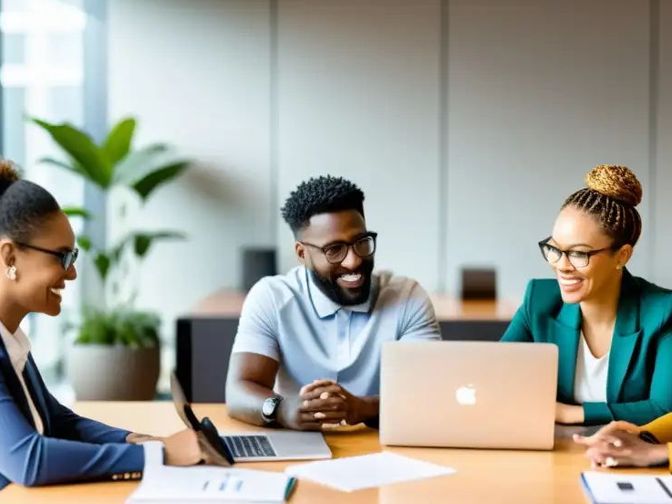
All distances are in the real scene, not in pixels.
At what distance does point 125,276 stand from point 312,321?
12.4 ft

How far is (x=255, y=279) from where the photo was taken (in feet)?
20.5

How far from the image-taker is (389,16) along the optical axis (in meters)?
6.56

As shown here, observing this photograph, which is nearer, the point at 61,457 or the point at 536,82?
the point at 61,457

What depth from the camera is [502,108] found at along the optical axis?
654cm

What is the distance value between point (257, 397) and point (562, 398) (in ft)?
2.53

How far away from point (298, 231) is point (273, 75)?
3995 mm

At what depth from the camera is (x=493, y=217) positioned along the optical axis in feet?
21.6

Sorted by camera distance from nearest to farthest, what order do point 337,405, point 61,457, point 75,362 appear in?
1. point 61,457
2. point 337,405
3. point 75,362

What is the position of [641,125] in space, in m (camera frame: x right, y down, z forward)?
(1.97, -0.82, 6.47)

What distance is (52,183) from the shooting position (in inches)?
262

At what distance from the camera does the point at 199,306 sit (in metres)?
5.42

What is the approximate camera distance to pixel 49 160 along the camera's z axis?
5.72 metres

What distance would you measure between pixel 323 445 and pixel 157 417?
0.57 metres

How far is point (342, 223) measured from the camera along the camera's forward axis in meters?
2.74

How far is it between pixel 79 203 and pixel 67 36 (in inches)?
42.7

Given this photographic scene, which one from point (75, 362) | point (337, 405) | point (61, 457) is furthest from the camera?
point (75, 362)

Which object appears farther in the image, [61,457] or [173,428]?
[173,428]

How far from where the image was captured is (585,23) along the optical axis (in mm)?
6468

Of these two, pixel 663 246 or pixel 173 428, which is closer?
pixel 173 428

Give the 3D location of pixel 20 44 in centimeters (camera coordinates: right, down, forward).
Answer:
(-182, -120, 598)

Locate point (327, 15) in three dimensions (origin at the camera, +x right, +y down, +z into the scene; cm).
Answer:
(-5, -153, 660)

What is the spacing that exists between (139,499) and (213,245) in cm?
492
